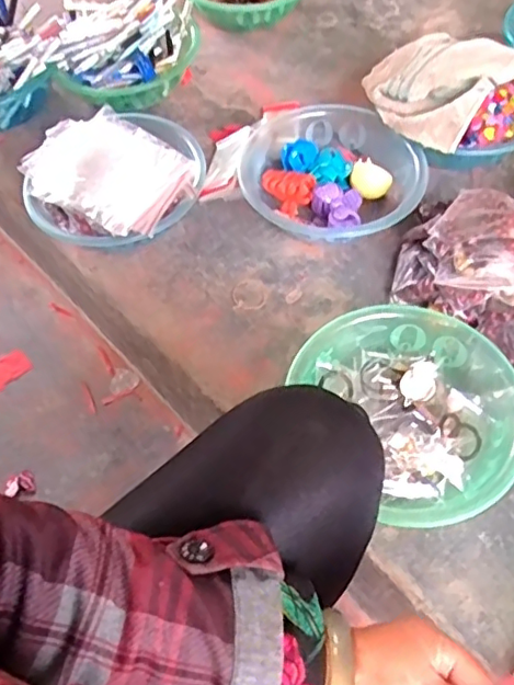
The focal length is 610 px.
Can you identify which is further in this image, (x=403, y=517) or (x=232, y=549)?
(x=403, y=517)

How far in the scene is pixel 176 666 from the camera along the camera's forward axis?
30.7 cm

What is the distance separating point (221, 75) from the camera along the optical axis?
1.011m

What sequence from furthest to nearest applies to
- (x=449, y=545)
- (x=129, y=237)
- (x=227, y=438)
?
(x=129, y=237) > (x=449, y=545) > (x=227, y=438)

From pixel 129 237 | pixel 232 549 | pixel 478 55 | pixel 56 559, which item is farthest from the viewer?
pixel 478 55

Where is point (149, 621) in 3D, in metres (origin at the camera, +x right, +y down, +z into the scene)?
(-0.054, 0.141, 0.305)

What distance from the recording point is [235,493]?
1.276 ft

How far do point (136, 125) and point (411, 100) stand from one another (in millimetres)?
358

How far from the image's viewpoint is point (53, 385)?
949 millimetres

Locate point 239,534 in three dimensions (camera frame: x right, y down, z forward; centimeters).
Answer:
(-1.0, 11.2, 35.5)

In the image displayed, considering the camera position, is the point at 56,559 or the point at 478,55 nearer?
the point at 56,559

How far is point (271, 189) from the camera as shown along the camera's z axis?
0.834 meters

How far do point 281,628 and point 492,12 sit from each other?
43.93 inches

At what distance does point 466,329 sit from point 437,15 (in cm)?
67.7

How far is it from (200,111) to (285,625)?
817mm

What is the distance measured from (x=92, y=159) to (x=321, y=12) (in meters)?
0.574

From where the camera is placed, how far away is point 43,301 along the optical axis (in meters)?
1.007

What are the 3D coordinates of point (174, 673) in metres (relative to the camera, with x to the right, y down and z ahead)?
(-0.042, 0.168, 0.307)

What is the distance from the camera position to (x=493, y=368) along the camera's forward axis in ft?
2.264

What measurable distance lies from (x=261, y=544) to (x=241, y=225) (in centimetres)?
56.5

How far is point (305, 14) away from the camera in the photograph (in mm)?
1085

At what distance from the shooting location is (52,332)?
3.302 ft

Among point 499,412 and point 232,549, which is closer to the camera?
point 232,549
